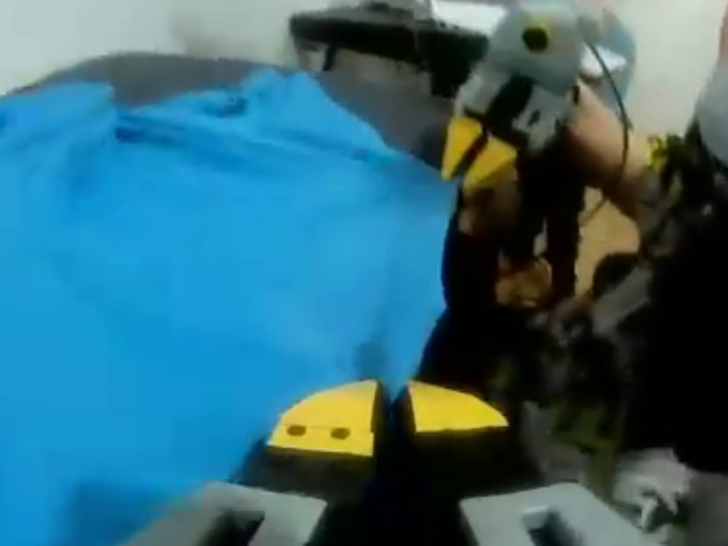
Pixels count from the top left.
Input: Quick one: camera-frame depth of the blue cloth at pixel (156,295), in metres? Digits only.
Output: 0.187
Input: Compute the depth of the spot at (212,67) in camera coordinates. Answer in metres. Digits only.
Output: 0.539
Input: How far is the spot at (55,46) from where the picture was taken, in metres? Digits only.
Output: 0.497
